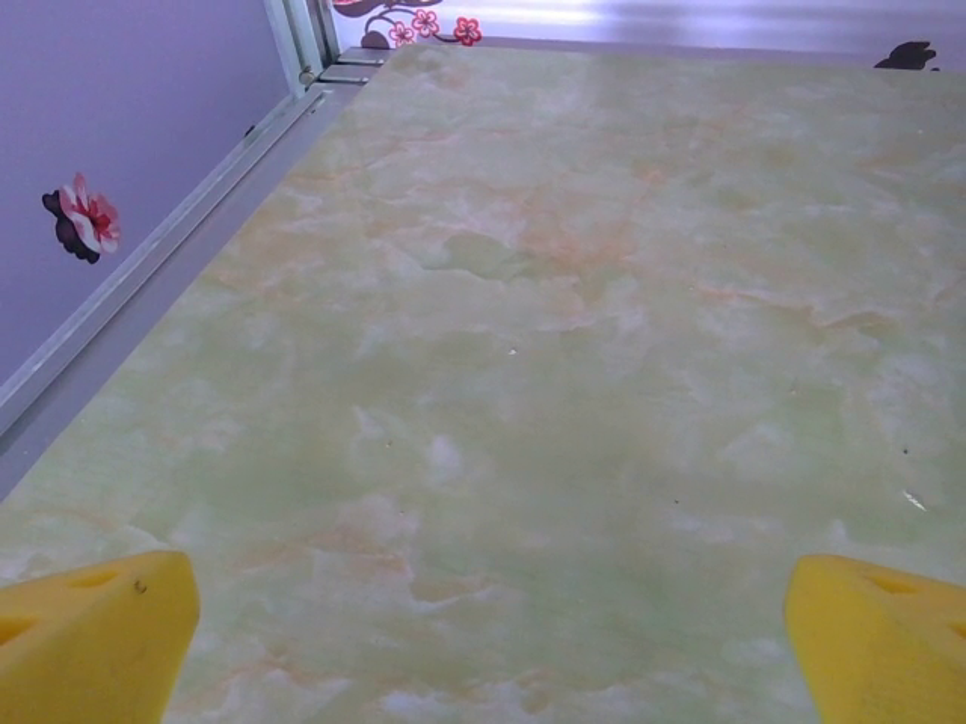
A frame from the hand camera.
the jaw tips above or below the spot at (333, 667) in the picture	above
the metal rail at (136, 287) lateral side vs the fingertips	left
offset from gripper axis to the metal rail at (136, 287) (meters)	left: 0.170, down: 0.034
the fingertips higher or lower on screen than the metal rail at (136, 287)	lower
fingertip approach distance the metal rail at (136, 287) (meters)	0.191
